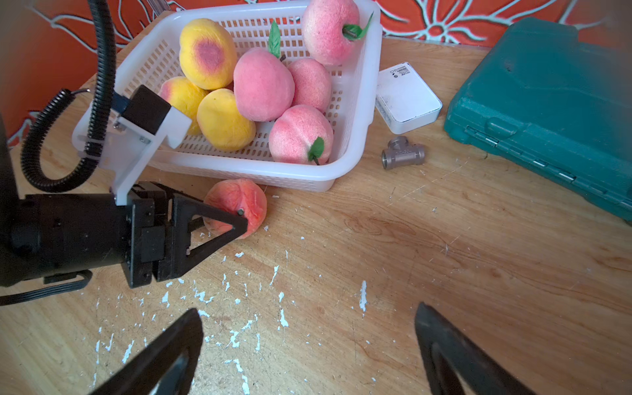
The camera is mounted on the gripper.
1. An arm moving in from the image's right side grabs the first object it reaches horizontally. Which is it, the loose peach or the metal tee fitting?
the metal tee fitting
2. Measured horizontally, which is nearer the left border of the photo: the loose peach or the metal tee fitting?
the loose peach
